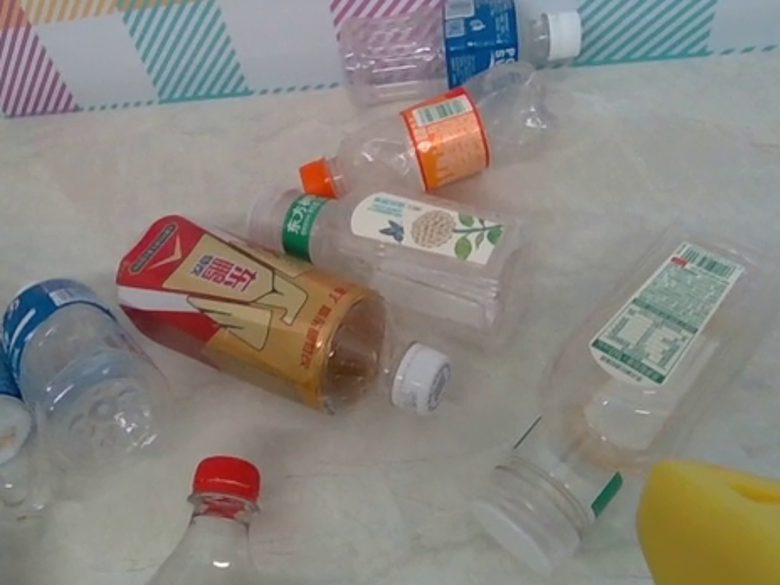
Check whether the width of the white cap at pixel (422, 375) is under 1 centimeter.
nope
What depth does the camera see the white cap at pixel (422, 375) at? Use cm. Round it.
30
